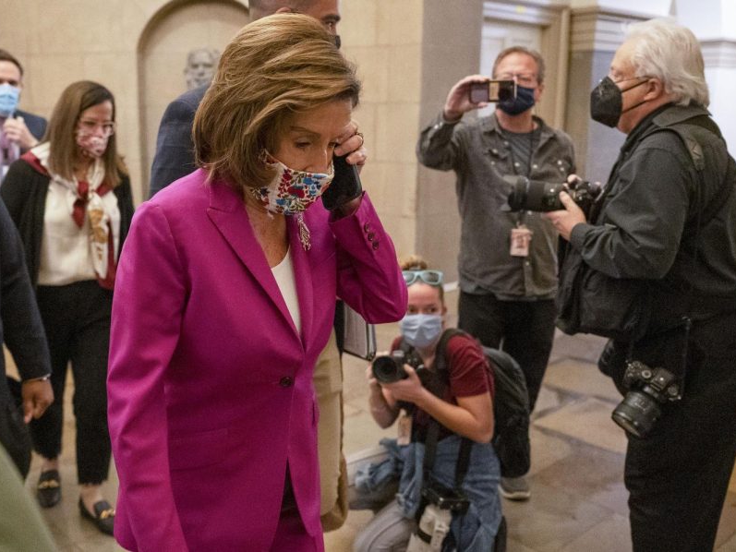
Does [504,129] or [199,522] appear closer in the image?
[199,522]

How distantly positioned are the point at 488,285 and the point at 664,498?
1.44m

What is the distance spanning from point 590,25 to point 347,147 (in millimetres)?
5455

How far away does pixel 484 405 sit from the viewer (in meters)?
2.72

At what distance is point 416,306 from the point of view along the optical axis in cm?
282

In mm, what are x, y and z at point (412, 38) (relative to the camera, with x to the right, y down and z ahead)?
(304, -1631, 5230)

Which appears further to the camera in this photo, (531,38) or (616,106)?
(531,38)

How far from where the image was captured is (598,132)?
654 centimetres

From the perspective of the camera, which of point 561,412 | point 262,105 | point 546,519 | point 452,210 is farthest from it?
point 452,210

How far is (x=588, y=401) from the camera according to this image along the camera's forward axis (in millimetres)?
4934

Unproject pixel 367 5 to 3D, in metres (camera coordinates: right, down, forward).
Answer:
(-0.01, -1.92, 5.40)

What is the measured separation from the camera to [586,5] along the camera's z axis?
20.8 ft

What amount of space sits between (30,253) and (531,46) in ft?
15.1

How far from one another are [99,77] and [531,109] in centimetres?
501

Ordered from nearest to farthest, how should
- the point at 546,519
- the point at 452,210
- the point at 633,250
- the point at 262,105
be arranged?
the point at 262,105 < the point at 633,250 < the point at 546,519 < the point at 452,210

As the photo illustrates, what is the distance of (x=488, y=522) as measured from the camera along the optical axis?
9.09 ft

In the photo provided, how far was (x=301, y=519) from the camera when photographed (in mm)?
1635

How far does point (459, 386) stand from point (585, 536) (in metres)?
1.11

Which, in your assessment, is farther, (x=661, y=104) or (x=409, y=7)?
(x=409, y=7)

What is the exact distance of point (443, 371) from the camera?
2.80 m

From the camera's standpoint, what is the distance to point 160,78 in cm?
705

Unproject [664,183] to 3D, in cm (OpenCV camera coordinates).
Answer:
(86, -27, 224)

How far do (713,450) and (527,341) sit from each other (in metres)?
1.39
